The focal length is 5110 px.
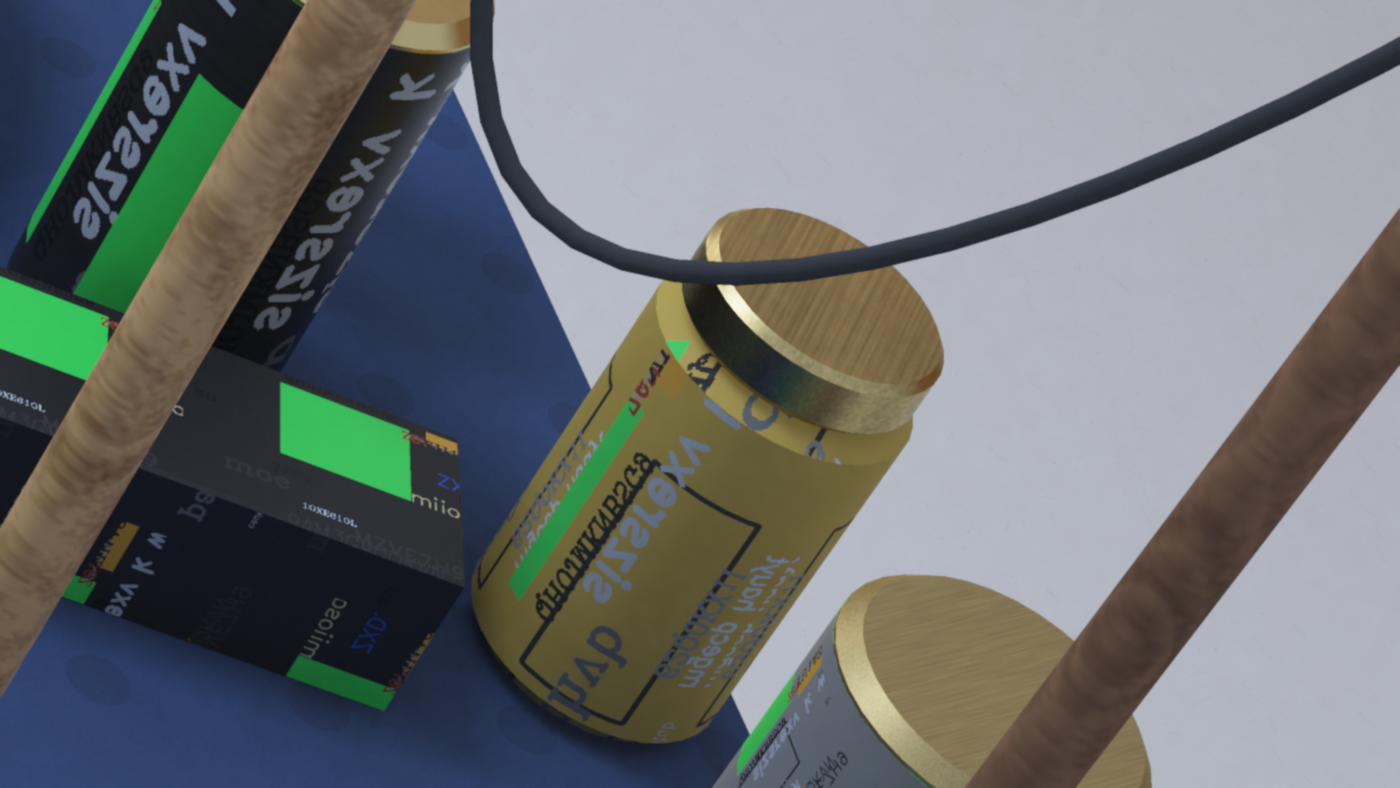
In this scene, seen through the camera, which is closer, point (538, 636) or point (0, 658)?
point (0, 658)

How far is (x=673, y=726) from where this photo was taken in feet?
3.735

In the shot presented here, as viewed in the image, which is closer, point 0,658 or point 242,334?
point 0,658

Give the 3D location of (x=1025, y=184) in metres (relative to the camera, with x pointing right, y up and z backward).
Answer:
(0.178, 0.114, -2.788)

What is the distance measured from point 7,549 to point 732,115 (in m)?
1.766

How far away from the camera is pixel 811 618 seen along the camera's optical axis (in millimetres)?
2372

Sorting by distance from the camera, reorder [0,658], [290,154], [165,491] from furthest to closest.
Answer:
1. [165,491]
2. [0,658]
3. [290,154]

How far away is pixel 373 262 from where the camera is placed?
4.064 ft

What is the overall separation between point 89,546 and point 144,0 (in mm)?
365

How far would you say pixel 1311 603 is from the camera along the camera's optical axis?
2.608 m

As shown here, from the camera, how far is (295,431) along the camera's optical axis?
1099 mm

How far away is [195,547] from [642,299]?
1.433 metres

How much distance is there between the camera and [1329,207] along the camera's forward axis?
9.678ft

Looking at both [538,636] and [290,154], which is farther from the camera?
[538,636]

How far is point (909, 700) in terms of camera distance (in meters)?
1.010

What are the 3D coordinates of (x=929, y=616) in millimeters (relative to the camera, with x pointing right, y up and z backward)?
(47, -45, -1036)

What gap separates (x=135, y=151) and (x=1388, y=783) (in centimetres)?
150.1

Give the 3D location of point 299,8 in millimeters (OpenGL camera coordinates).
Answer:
(-84, 81, -1077)

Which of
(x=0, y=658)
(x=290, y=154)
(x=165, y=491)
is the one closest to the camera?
(x=290, y=154)

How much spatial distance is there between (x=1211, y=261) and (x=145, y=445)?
1950 mm

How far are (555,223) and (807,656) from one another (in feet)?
0.665

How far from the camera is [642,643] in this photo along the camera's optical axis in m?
1.118

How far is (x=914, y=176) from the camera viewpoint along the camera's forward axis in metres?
2.733
